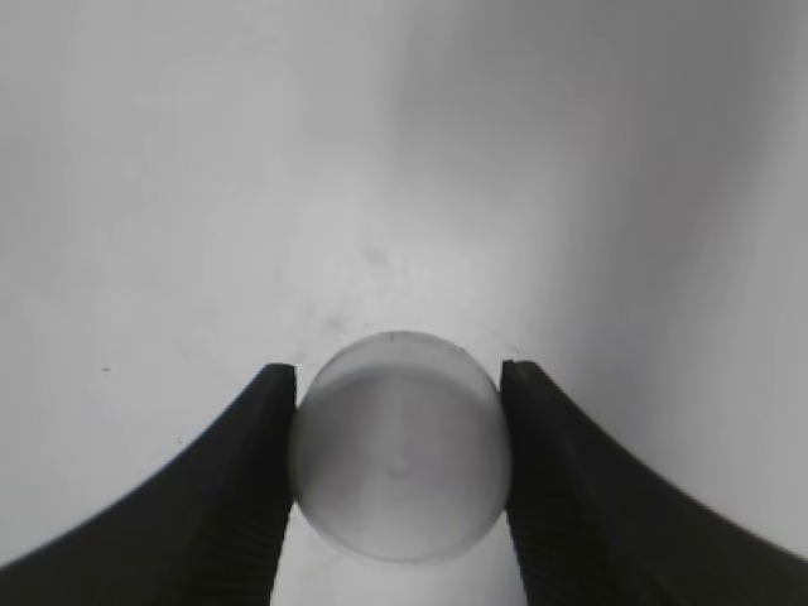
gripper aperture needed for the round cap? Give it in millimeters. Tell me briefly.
Probably around 38 mm.

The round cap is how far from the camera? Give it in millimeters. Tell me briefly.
Around 106 mm.

